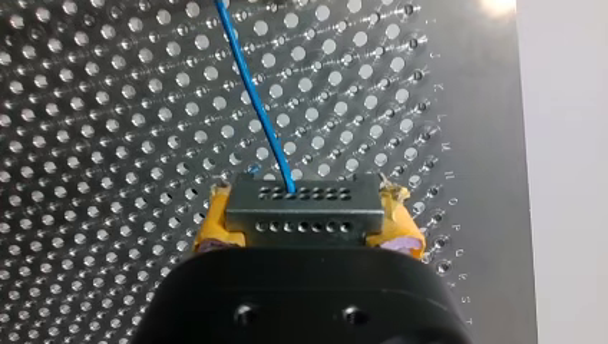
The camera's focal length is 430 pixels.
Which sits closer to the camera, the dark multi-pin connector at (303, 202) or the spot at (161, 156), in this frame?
The dark multi-pin connector at (303, 202).
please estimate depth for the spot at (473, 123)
28.2 cm.
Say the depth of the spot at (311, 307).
7.5 cm or so.
